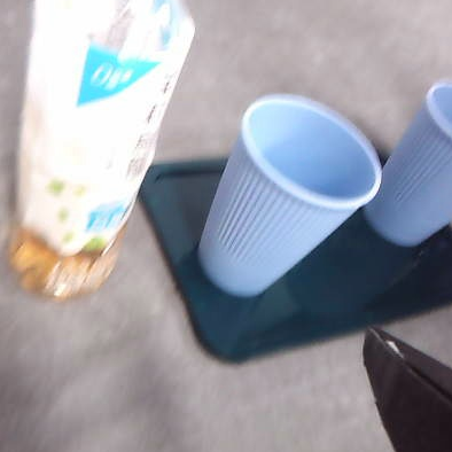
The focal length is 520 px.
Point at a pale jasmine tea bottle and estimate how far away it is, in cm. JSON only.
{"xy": [102, 117], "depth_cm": 20.7}
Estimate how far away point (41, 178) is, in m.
0.237
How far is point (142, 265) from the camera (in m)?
0.343
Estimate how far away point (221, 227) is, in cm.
31.4
